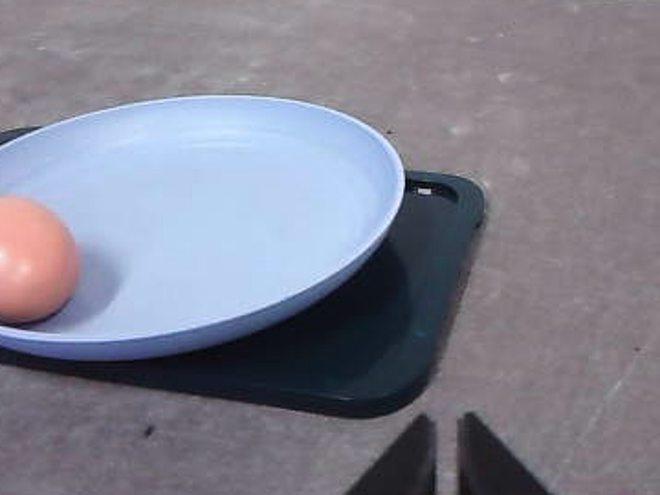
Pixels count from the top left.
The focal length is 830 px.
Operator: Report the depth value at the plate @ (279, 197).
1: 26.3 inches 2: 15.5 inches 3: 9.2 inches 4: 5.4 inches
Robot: 2
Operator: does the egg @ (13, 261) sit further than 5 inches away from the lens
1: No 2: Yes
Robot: 2
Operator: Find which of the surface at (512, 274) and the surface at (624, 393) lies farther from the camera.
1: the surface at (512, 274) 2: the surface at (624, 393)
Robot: 1
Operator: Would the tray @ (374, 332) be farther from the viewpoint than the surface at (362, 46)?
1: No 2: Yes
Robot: 1
